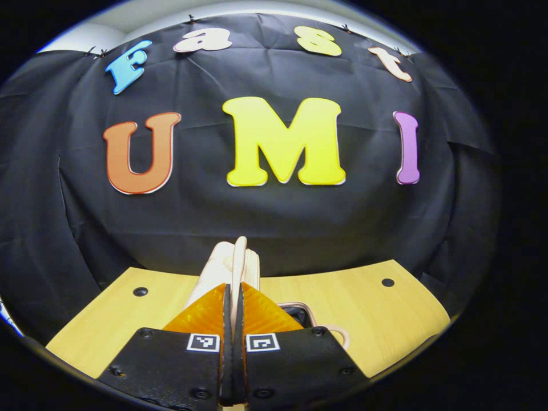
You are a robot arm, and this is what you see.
distance camera point (128,298)
Answer in inches.
Roughly 12.5 inches.

distance camera point (342,215)
Answer in inches.
Roughly 20.2 inches.

distance camera point (307,165)
Answer in inches.
Roughly 18.3 inches.

